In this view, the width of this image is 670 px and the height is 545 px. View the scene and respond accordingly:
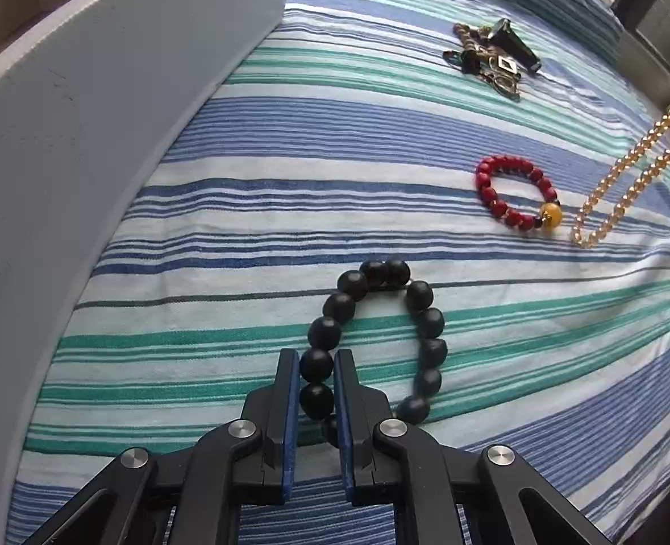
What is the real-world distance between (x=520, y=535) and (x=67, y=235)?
0.518 ft

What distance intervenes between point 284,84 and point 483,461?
0.222 m

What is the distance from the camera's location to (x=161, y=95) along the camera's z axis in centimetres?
13.1

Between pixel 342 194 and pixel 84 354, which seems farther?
pixel 342 194

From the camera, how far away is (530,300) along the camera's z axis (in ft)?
0.578

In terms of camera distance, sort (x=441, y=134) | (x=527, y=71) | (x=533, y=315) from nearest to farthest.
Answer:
(x=533, y=315) → (x=441, y=134) → (x=527, y=71)

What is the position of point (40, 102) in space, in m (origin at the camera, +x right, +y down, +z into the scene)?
(-0.082, -0.048, 0.063)

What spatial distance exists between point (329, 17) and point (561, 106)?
26.6cm

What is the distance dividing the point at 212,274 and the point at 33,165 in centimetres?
8.5

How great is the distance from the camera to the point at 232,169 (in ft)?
0.540

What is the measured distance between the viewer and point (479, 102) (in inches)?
9.77

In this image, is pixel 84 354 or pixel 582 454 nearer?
pixel 84 354

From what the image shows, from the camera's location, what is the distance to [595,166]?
0.267 m

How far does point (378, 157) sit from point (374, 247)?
5.9 cm

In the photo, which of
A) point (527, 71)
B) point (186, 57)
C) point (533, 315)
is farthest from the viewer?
point (527, 71)

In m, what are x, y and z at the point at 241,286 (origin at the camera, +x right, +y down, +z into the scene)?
(-0.039, 0.006, 0.142)

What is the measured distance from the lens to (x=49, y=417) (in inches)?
3.85

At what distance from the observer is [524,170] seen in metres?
0.220

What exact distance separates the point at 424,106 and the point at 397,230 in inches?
4.51

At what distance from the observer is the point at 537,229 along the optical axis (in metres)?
0.201

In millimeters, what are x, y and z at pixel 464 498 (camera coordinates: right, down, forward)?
(31, 52, 65)

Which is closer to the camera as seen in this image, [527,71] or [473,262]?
[473,262]

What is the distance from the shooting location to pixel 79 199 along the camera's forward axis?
0.103 metres
